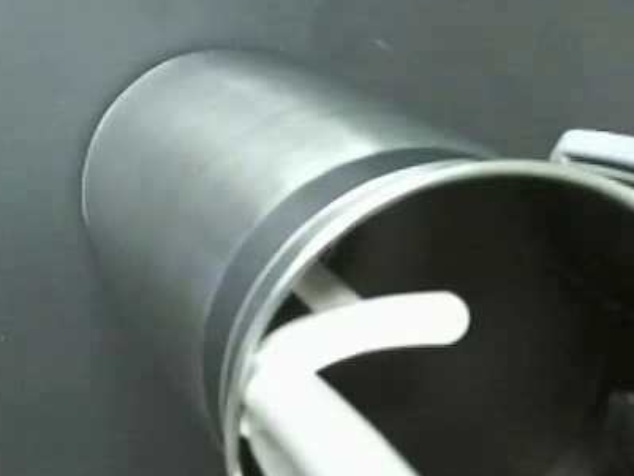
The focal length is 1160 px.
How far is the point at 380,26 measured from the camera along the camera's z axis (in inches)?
16.32

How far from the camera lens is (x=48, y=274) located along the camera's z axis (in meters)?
0.401

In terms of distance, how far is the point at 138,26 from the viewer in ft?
1.286

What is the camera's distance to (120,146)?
34.8 centimetres

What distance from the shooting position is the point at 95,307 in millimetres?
408

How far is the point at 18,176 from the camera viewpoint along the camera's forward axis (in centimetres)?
39.1

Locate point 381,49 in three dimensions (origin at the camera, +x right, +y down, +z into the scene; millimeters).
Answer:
(20, -65, 416)

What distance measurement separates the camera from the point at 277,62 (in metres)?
0.383

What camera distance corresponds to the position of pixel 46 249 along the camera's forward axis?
0.398 meters

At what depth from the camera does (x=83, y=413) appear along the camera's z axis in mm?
415
